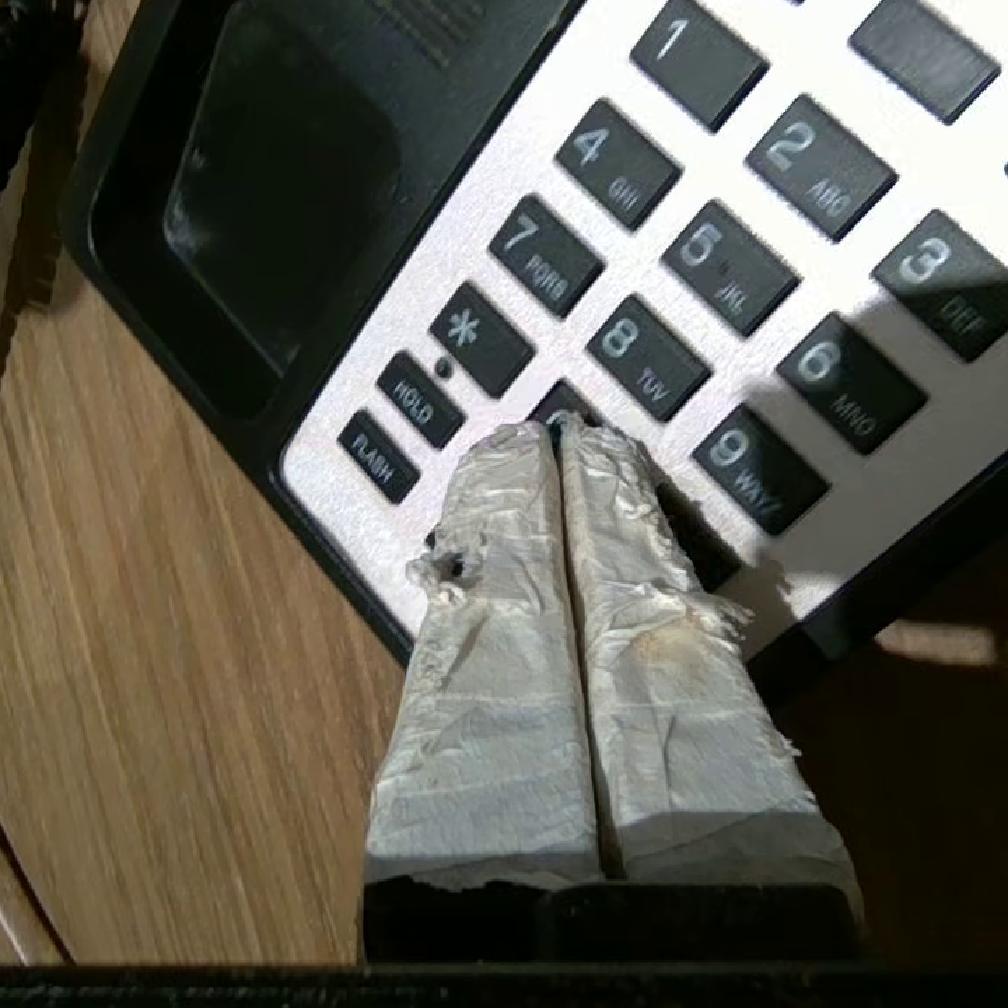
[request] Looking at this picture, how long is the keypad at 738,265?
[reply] 1.5cm.
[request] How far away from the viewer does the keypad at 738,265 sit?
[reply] 11.0cm.
